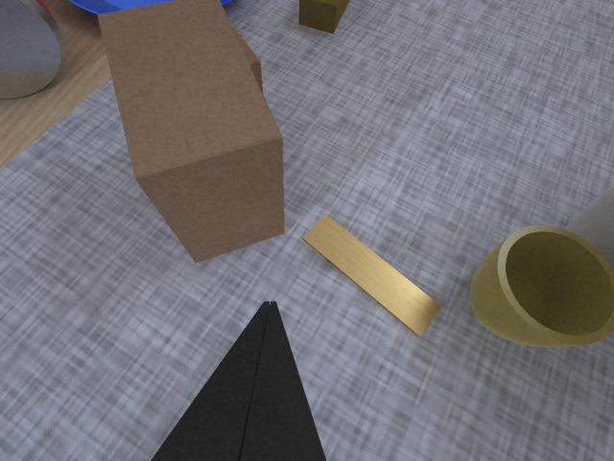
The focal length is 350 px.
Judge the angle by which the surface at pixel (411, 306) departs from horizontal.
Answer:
0 deg
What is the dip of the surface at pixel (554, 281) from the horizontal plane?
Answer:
77 deg
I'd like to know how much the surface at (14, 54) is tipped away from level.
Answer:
90 deg
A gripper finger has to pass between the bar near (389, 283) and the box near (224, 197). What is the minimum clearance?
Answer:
1.0 cm
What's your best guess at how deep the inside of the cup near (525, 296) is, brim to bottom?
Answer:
3.6 cm
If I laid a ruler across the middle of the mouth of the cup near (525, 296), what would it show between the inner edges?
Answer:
4.6 cm
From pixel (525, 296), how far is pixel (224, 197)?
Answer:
16.2 cm
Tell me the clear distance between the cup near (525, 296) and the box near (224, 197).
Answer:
9.9 cm
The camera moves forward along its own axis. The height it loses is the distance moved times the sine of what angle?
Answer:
65 deg
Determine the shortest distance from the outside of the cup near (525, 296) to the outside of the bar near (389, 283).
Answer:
1.5 cm
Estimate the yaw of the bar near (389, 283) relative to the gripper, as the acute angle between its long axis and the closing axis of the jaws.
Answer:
41 deg
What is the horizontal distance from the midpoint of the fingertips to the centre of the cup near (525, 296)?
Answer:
12.4 cm
